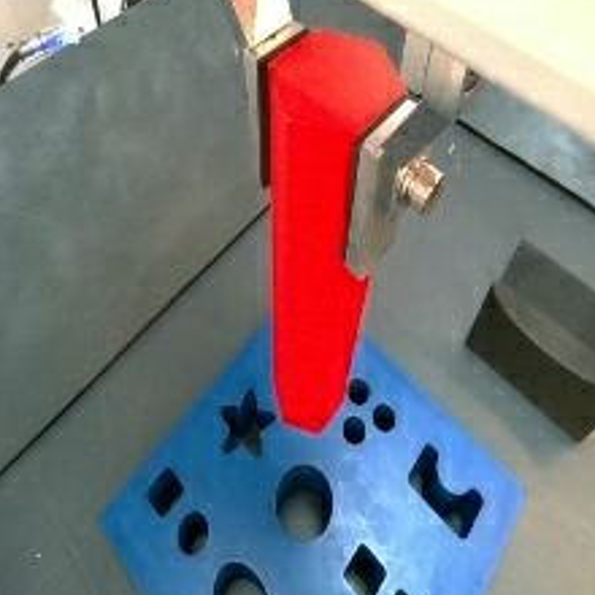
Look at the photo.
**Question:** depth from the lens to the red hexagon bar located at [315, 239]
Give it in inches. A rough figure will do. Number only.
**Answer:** 6

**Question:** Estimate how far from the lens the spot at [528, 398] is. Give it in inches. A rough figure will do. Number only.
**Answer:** 16

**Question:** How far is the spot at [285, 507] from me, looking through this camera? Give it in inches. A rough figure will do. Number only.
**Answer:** 14

